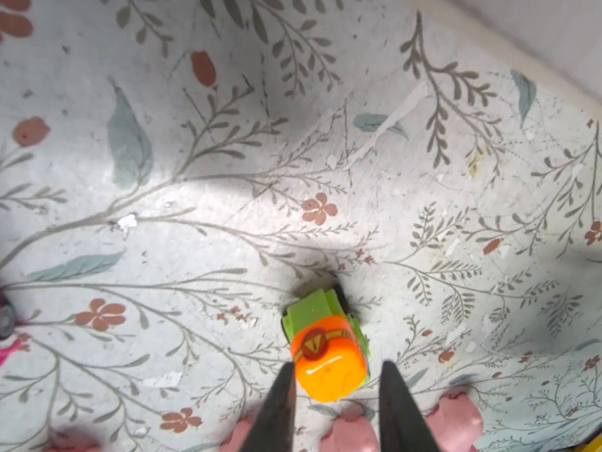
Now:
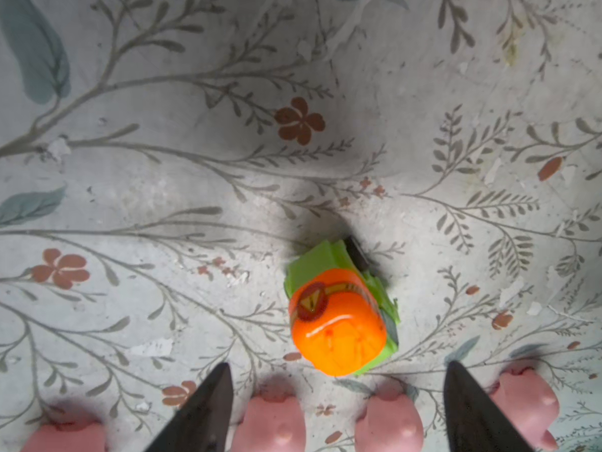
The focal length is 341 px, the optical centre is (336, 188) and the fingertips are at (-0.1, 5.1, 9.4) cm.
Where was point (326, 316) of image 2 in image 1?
[327, 357]
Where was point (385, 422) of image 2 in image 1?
[349, 441]
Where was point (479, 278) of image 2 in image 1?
[433, 324]
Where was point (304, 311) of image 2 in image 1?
[309, 351]
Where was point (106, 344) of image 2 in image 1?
[123, 377]
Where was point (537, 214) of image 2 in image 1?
[479, 278]
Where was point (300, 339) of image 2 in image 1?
[302, 374]
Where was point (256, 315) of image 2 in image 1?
[256, 353]
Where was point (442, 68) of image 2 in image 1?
[425, 178]
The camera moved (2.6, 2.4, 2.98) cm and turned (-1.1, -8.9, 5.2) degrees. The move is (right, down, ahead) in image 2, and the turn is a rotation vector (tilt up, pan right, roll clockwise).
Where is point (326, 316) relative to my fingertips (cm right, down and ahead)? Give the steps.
In image 1: (327, 357)
Lens distortion: small
Corrected for the turn = (327, 357) rotated by (1.1, 8.9, -5.2) degrees = (395, 349)
Disparity in x = 395 - 326 = 69 px
Pixels from centre = 395 - 336 = 59 px
Depth = (focal length * move right - pixels from centre * move ahead) / disparity = (341 * 2.6 - 59 * 2.98) / 69 = (886.6 - 175.82) / 69 = 710.78 / 69 = 10.3 cm
Right of the camera: about -0.3 cm
Down from the camera: about 3.6 cm
Offset = (right, down, depth) - fingertips = (-0.3, 3.6, 10.3) - (-0.1, 5.1, 9.4) = (-0.2, -1.5, 0.9) cm
Between the fingers? maybe
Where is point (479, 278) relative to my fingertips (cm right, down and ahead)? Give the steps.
In image 1: (433, 324)
Lens distortion: small, but non-square pixels can throw off triangulation
Estimated depth: about 15.6 cm
Right of the camera: about 6.5 cm
Down from the camera: about 3.9 cm
Offset = (right, down, depth) - fingertips = (6.5, 3.9, 15.6) - (-0.1, 5.1, 9.4) = (6.6, -1.2, 6.2) cm
Between the fingers? no
